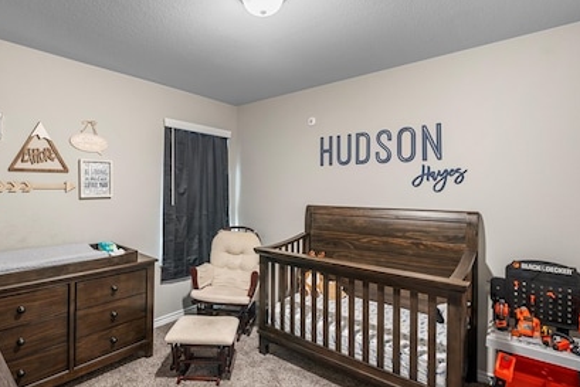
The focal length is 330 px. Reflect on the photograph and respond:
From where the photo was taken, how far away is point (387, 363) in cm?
217

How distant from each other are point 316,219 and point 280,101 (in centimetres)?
136

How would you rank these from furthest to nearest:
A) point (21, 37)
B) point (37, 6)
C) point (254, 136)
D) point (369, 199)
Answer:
point (254, 136), point (369, 199), point (21, 37), point (37, 6)

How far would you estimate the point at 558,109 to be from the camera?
226 cm

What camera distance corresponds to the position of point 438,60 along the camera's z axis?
265 cm

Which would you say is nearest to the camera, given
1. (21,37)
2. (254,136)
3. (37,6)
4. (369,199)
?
(37,6)

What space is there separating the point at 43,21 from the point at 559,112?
10.8 feet

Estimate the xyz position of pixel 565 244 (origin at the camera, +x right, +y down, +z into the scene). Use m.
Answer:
(1.69, 0.31, 2.27)

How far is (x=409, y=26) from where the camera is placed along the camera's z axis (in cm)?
213

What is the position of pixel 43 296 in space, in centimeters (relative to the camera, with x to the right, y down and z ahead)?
(-157, 65, 194)

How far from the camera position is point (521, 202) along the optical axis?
240 cm

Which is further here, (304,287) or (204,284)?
(204,284)

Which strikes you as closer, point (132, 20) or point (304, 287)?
point (132, 20)

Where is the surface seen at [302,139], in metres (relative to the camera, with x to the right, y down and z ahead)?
(0.10, -0.57, 3.45)

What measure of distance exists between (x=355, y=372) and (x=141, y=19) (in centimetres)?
258

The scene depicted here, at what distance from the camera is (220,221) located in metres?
3.82

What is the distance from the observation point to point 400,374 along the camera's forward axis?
208 centimetres

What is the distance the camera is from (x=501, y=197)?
8.10 feet

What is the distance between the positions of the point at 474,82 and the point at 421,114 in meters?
0.40

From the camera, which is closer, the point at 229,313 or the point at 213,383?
the point at 213,383

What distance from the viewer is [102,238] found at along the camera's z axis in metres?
2.77

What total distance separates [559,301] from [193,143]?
3.16 metres

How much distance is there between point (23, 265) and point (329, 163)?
2.56 metres
